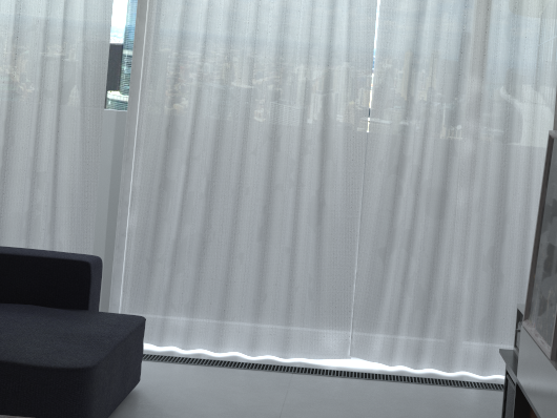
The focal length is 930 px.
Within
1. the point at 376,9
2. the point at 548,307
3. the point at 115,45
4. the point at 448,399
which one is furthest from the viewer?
the point at 115,45

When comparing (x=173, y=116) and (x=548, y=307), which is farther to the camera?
(x=173, y=116)

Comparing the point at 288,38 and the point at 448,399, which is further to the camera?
the point at 288,38

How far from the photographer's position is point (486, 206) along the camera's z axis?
177 inches

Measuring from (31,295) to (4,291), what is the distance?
111 mm

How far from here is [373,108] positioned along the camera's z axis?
4454 mm

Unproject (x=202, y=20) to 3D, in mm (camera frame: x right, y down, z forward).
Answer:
(-373, -921, 4529)

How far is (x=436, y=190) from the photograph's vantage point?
4469 millimetres

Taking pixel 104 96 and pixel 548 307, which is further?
pixel 104 96

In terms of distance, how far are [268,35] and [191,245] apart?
1.09 metres

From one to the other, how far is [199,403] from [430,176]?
1.54 meters

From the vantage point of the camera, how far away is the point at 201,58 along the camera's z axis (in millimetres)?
4508

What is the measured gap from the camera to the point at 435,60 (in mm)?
4398

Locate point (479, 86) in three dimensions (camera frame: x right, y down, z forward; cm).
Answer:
(97, -59, 439)

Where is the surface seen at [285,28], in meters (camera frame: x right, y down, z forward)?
(0.03, -0.86, 4.42)

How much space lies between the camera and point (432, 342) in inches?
179

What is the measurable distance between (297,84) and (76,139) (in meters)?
1.13

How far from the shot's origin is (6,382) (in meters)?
3.22

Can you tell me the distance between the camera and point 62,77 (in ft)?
15.1

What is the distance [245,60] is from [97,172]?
2.98 feet

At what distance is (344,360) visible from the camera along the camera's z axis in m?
4.68

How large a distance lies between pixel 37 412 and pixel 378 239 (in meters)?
1.89

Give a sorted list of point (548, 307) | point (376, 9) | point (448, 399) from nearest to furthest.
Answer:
point (548, 307)
point (448, 399)
point (376, 9)
